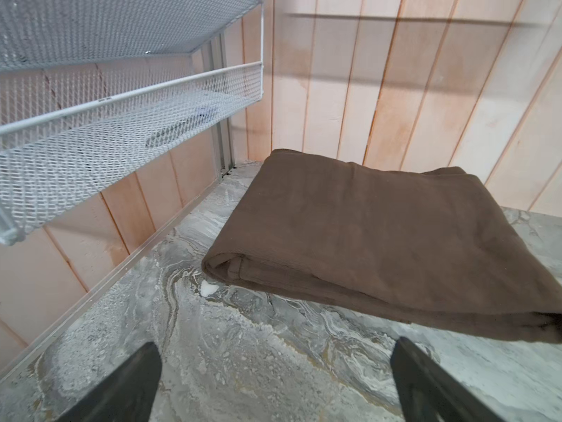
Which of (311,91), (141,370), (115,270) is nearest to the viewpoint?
(141,370)

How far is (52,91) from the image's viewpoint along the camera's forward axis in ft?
0.68

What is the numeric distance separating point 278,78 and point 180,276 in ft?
1.17

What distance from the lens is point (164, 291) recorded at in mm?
252

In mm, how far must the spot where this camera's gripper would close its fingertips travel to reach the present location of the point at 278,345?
135

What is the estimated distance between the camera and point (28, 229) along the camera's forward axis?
0.377 ft

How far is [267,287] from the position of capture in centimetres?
25.6

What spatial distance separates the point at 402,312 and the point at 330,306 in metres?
0.07

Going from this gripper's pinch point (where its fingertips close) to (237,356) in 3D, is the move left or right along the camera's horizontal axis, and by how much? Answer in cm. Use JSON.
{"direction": "left", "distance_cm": 3.5}

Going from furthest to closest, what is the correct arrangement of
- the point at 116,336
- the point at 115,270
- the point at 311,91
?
the point at 311,91
the point at 115,270
the point at 116,336

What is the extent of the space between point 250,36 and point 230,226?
1.071 feet

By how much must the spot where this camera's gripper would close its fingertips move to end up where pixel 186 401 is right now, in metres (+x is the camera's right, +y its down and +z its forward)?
(-0.070, 0.084, 0.083)

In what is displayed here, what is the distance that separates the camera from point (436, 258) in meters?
0.26

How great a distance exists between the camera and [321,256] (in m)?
0.26

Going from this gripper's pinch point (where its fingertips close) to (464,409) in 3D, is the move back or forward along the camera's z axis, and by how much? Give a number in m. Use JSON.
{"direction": "back", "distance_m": 0.032}

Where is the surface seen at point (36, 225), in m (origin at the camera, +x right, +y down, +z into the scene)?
(-0.126, 0.007, 0.118)

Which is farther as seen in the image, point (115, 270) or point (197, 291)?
point (115, 270)

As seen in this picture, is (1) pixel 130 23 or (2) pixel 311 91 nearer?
(1) pixel 130 23

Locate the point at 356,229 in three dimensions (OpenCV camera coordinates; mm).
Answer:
(94, 23, 296)

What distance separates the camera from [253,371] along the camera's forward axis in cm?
19.5

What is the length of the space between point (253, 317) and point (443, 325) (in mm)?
174

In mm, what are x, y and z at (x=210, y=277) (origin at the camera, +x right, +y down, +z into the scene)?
(-80, 71, 265)

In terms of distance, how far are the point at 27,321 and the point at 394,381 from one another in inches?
13.89

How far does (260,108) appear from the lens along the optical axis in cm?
47.1

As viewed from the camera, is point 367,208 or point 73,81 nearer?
point 73,81

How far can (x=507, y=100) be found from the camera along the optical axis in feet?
1.17

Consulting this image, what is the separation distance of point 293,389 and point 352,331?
75 mm
